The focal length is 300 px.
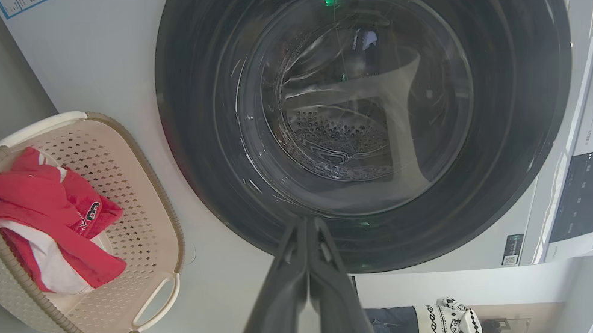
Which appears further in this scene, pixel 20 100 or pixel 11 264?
pixel 20 100

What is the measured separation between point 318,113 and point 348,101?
45 mm

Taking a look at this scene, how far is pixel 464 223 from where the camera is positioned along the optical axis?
0.372 m

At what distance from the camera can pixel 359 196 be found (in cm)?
43.6

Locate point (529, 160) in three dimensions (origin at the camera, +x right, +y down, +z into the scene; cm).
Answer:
(25.5, -0.6, 31.4)

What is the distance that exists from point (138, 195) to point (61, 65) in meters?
0.198

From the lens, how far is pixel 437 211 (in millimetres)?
386

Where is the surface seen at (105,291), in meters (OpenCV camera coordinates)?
(-0.277, 0.182, 0.422)

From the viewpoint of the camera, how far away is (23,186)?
0.292 m

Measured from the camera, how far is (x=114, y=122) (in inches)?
15.24

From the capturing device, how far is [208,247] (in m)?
0.513

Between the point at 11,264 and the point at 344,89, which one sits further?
the point at 344,89

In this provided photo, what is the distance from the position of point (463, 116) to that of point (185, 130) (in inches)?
13.30

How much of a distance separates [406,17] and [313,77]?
0.411ft

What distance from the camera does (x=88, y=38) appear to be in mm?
351

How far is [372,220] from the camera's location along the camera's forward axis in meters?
0.415

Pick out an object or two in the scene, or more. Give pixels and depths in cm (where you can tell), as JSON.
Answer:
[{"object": "person", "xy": [428, 326]}, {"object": "door", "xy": [205, 161], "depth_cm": 38.1}]
